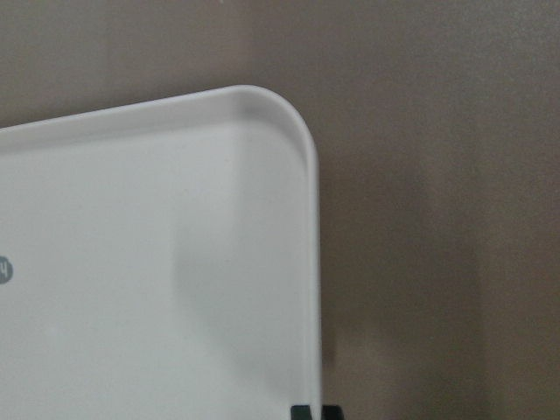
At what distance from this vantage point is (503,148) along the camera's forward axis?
0.537 feet

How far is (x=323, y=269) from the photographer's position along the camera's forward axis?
189 mm

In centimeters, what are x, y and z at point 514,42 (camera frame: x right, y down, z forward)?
(9.5, -6.7, 16.2)

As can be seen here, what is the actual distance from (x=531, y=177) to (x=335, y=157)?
0.080 m

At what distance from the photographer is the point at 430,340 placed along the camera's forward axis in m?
0.174

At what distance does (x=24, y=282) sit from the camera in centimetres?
23.5

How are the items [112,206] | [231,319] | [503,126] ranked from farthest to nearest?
[112,206] → [231,319] → [503,126]

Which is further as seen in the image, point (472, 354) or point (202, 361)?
point (202, 361)

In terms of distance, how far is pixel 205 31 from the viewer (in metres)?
0.216

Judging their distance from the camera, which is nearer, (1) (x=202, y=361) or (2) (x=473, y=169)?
(2) (x=473, y=169)

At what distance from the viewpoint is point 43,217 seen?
23.3 cm

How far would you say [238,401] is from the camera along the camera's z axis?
7.37 inches

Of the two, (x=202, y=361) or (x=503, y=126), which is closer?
(x=503, y=126)

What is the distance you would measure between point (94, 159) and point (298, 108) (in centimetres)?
11.8

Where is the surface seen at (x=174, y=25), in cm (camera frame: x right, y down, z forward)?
(-5.9, -10.1, 22.4)

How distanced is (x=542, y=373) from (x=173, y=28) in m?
0.241

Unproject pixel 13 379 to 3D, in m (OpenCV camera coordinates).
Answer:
(-0.154, 0.099, 0.232)

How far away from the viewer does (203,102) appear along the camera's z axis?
0.196 metres

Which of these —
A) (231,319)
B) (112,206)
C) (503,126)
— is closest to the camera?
(503,126)

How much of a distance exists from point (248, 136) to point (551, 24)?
133 millimetres

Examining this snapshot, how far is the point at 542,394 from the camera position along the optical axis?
0.158 metres

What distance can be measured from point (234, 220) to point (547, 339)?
0.139m

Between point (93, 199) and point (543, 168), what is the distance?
0.217m
